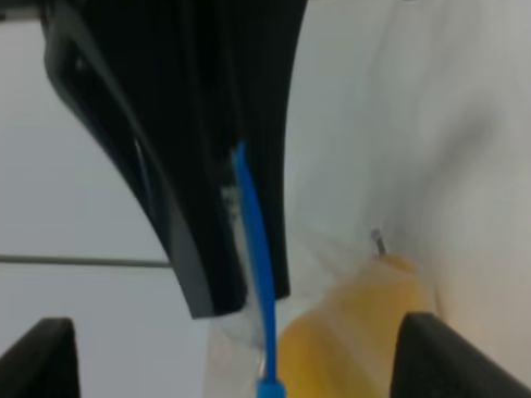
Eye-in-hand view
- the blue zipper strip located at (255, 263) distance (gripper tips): 2.5 cm.
